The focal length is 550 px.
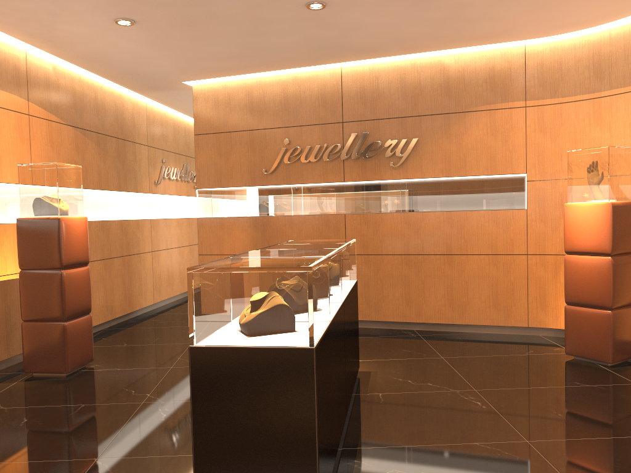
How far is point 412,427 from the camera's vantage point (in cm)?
369

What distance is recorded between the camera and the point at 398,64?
658cm

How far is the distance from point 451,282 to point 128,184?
475 cm

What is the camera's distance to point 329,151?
6.88 metres

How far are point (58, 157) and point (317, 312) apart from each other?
4926mm

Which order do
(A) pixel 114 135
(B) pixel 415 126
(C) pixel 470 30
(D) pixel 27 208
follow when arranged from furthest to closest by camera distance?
(A) pixel 114 135
(B) pixel 415 126
(C) pixel 470 30
(D) pixel 27 208

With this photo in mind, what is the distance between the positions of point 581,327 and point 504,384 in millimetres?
1159

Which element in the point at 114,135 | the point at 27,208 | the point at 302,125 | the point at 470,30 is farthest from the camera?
the point at 114,135

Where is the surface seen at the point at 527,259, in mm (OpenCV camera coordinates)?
(2405, 263, 6209)

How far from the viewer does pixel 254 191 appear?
24.0 feet

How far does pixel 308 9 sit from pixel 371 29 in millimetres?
856

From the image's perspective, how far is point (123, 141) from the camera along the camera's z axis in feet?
25.7

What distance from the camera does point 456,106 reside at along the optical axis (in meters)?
6.39

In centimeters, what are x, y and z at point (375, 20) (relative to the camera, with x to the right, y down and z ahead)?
(58, -209, 526)

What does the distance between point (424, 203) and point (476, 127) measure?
1051 millimetres

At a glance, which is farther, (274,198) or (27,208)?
(274,198)

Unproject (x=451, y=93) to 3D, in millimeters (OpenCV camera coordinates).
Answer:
(1591, -1670, 6398)

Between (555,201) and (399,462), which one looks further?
(555,201)

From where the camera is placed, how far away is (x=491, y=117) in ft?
20.6

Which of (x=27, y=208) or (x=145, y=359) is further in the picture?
(x=145, y=359)

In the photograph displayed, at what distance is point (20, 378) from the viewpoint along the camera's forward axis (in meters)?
5.10

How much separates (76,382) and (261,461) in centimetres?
306

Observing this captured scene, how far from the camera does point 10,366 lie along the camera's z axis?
18.1 feet
